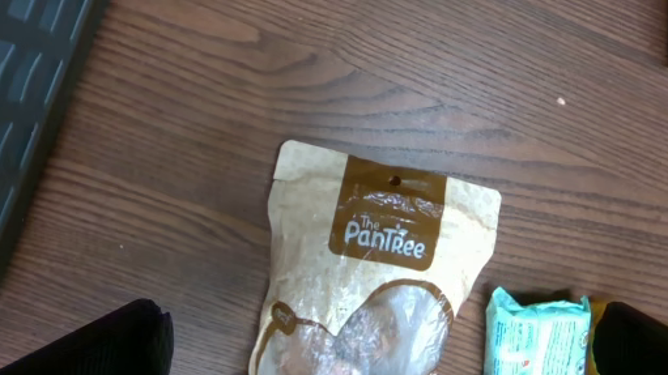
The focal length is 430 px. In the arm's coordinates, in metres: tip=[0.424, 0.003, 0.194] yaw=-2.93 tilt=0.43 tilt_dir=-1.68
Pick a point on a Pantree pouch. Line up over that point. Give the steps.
Pantree pouch: pixel (384, 229)
Going straight down, the gripper lands at: (328, 216)
Error right in the picture ≈ 0.036 m
Error up in the picture ≈ -0.009 m
Picture right, in the arm's axes = (cos(yaw), sin(yaw)) = (cos(-2.93), sin(-2.93)) = (-0.978, -0.210)
Picture up, in the arm's axes = (-sin(yaw), cos(yaw)) = (0.210, -0.978)
Move = error right · picture right + error up · picture up = 0.036 · (-0.978, -0.210) + (-0.009) · (0.210, -0.978) = (-0.037, 0.001) m
Goal = tip + move = (0.424, 0.003) + (-0.037, 0.001) = (0.387, 0.004) m
Length of the move = √((-0.037)² + 0.001²) = 0.037 m
Lined up to begin with (within 0.02 m)? 0.037 ≥ 0.02, so no
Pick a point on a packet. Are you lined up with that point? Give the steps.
Packet: pixel (539, 333)
Going straight down, the gripper lands at: (328, 216)
Error right in the picture ≈ 0.144 m
Error up in the picture ≈ -0.083 m
Picture right, in the arm's axes = (cos(yaw), sin(yaw)) = (cos(-2.93), sin(-2.93)) = (-0.978, -0.210)
Picture up, in the arm's axes = (-sin(yaw), cos(yaw)) = (0.210, -0.978)
Move = error right · picture right + error up · picture up = 0.144 · (-0.978, -0.210) + (-0.083) · (0.210, -0.978) = (-0.158, 0.051) m
Goal = tip + move = (0.424, 0.003) + (-0.158, 0.051) = (0.266, 0.054) m
Length of the move = √((-0.158)² + 0.051²) = 0.166 m
Lined up (within 0.02 m)? 0.166 ≥ 0.02, so no
